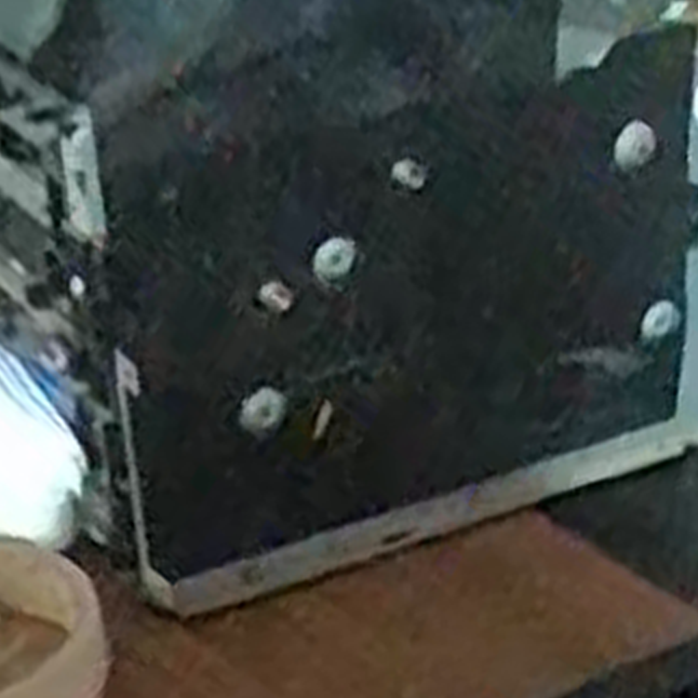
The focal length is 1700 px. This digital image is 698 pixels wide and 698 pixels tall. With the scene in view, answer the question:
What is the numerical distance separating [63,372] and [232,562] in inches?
3.56

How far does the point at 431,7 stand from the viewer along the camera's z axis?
47.5 centimetres

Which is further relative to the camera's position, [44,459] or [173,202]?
[44,459]

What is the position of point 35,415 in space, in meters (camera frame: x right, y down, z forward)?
(-0.102, 0.022, 0.567)

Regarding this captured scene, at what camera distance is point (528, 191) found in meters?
0.506

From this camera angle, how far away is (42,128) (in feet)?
1.601

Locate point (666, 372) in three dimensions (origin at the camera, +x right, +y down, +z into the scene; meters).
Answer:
(0.107, 0.008, 0.567)

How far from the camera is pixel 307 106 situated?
1.528 ft

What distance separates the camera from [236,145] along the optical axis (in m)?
0.459

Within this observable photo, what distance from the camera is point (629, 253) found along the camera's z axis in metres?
0.534

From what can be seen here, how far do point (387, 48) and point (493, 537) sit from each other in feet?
0.502

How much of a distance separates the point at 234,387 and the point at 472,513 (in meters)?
0.096

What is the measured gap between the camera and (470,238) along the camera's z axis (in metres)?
0.502

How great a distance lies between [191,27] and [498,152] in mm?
103

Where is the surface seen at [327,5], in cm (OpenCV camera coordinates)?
(-0.5, -9.0, 45.7)

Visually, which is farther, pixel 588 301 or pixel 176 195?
pixel 588 301

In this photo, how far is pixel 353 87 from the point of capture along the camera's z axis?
1.544 feet

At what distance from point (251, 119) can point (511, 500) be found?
160mm

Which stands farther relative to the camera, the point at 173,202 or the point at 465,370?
the point at 465,370

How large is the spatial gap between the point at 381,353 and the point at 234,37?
106 millimetres

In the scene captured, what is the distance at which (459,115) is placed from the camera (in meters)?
0.491
